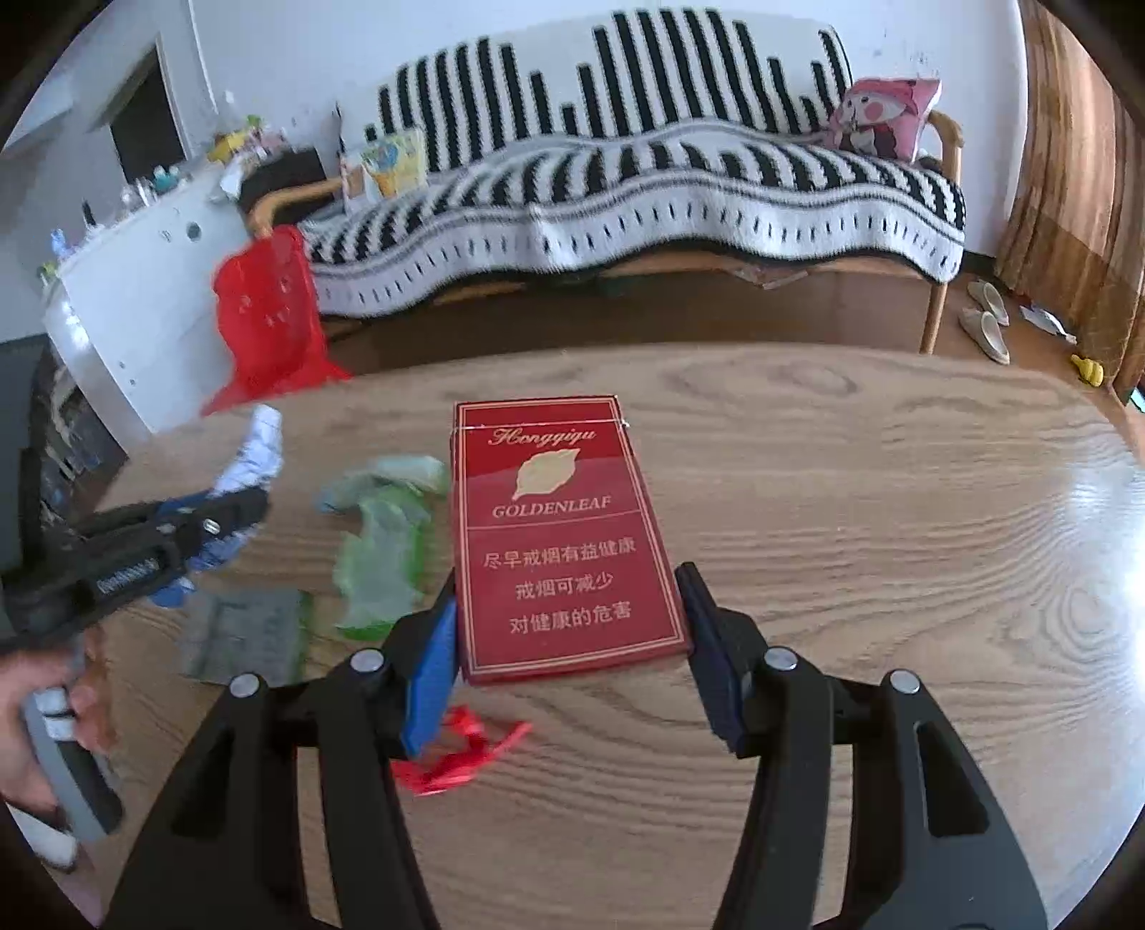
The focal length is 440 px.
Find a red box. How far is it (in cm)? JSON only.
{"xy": [566, 582], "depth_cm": 10.3}
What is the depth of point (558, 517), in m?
0.11
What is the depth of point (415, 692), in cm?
6.9
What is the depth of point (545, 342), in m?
1.17
